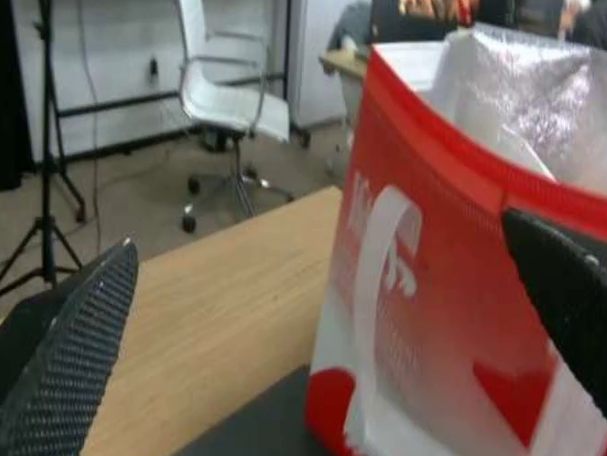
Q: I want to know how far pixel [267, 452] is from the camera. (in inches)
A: 16.4 in
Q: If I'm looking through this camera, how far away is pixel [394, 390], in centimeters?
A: 31.9 cm
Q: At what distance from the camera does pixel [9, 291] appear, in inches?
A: 57.4 in
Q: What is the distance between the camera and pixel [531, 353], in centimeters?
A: 24.1 cm
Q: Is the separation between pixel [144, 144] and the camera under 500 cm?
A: yes
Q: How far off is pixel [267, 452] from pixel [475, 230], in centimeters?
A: 26.1 cm
